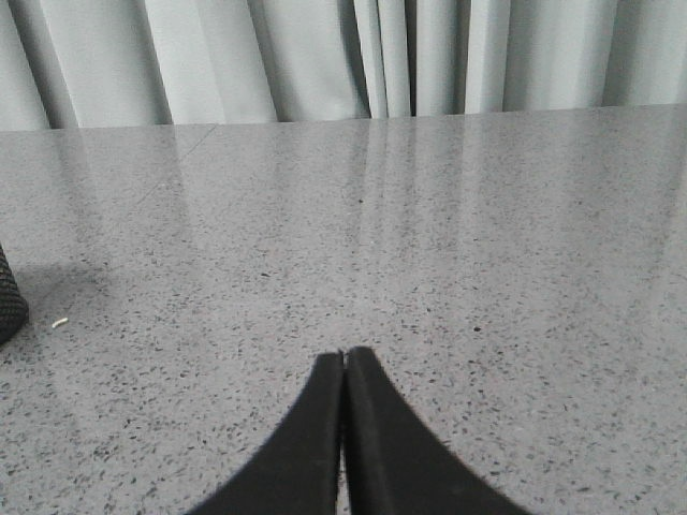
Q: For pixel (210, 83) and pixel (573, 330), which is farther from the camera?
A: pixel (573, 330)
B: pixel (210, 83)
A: B
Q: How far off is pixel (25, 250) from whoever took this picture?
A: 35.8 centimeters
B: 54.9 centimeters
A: A
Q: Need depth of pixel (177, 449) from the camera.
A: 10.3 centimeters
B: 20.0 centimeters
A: B
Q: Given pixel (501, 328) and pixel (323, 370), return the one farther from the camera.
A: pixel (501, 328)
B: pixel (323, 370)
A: A
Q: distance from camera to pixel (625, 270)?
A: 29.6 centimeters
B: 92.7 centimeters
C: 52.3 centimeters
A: A
